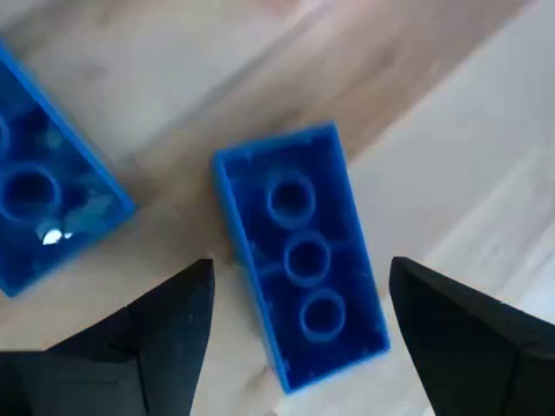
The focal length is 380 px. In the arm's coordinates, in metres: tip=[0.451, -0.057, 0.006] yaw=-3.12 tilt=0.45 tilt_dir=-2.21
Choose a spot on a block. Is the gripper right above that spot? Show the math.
Block: pixel (282, 188)
Going straight down, the gripper lands at: (307, 272)
Gap right in the picture: about -0.009 m
Gap up in the picture: about 0.024 m
Picture right, in the arm's axes = (cos(yaw), sin(yaw)) = (cos(-3.12), sin(-3.12)) = (-1.000, -0.022)
Picture up, in the arm's axes = (-sin(yaw), cos(yaw)) = (0.022, -1.000)
Move = gap right * picture right + gap up * picture up = -0.009 * (-1.000, -0.022) + 0.024 * (0.022, -1.000) = (0.010, -0.024) m
New position = tip + move = (0.451, -0.057) + (0.010, -0.024) = (0.461, -0.081) m
Distance to move = sqrt(0.010^2 + (-0.024)^2) = 0.026 m
Lined up (within 0.02 m)? 0.026 >= 0.02, so no
